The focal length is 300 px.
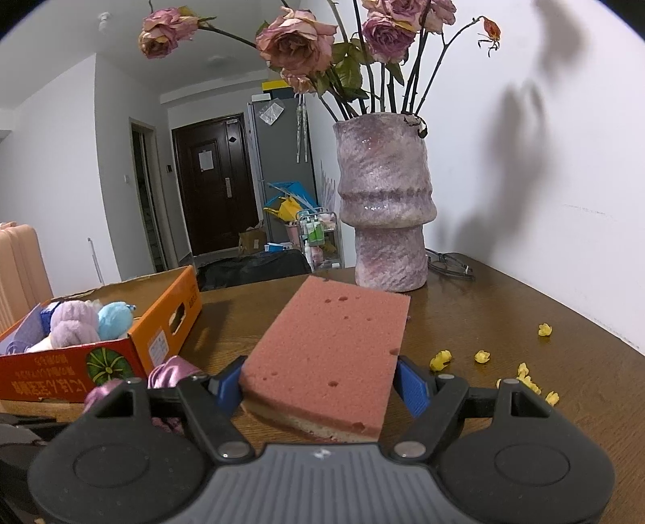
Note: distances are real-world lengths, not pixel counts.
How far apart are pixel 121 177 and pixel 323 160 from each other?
2120 mm

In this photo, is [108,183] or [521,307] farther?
[108,183]

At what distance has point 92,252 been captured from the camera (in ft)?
7.188

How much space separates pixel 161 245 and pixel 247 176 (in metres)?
1.701

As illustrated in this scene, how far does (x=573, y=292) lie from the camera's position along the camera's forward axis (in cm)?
28.5

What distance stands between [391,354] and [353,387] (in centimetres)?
2.7

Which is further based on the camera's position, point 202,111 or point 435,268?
point 202,111

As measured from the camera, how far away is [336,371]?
123mm

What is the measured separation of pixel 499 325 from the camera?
0.942 ft

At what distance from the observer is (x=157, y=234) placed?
3390 mm

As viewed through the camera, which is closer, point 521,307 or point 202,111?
point 521,307

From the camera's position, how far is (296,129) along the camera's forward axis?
2.577 meters

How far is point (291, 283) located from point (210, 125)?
4520mm

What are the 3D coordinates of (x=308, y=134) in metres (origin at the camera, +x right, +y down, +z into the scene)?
(-0.142, -1.506, 2.600)

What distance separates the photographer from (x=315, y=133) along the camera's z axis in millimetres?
2242

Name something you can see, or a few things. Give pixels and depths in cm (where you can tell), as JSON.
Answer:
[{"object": "satin cloth", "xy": [169, 375]}, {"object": "pink sponge", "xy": [335, 347], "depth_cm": 13.4}, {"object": "pink suitcase", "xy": [20, 266]}, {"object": "box", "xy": [121, 355], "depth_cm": 21.3}, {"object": "tall purple vase", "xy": [383, 214], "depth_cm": 35.3}]

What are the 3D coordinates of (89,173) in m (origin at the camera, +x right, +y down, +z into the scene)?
(-2.124, -1.069, 1.948)

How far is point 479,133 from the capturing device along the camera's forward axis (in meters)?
0.405
